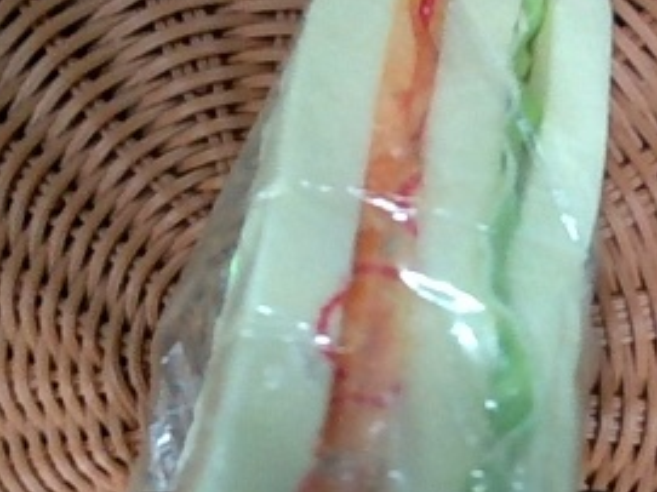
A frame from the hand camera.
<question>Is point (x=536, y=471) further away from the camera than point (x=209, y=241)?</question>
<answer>no</answer>
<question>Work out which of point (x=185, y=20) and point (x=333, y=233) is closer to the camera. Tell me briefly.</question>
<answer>I'd say point (x=333, y=233).</answer>
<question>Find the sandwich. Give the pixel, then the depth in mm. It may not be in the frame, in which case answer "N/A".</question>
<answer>(x=415, y=325), 116 mm</answer>
